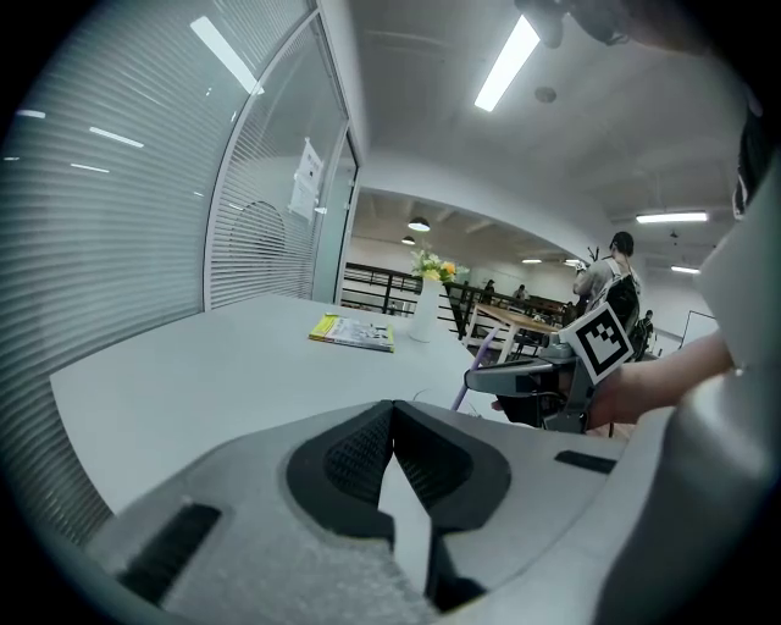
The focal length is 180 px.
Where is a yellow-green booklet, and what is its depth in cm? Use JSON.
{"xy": [334, 328], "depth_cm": 59.8}
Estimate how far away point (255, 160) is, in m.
0.545
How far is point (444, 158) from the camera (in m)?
2.272
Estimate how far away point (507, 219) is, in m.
2.459
